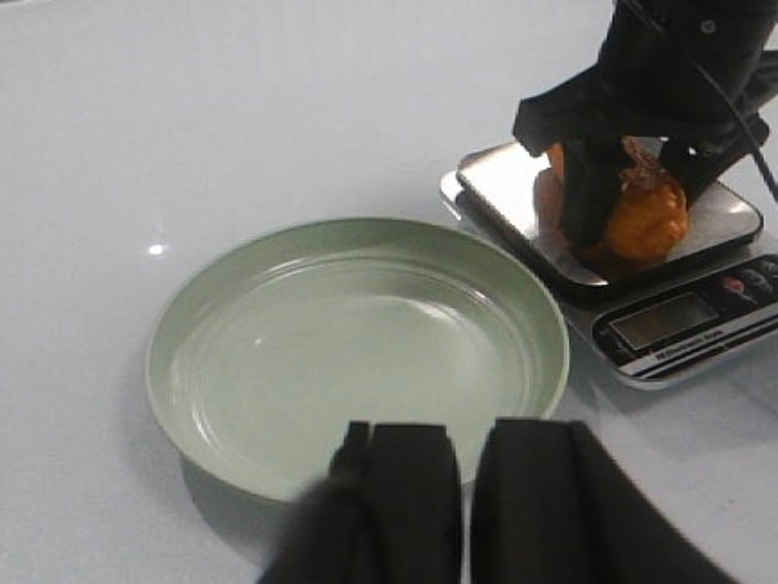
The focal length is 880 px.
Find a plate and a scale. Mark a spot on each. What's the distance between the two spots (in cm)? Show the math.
Plate: pixel (328, 325), depth ≈ 45.7 cm
Scale: pixel (665, 319), depth ≈ 44.4 cm
Difference across the image ≈ 17.2 cm
Depth difference = 45.7 − 44.4 = 1.3 cm
Total distance = √(difference across the image² + depth difference²) = √(17.2² + 1.3²) = 17.2 cm
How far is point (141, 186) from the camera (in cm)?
56.7
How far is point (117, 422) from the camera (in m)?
0.411
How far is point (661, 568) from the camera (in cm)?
7.9
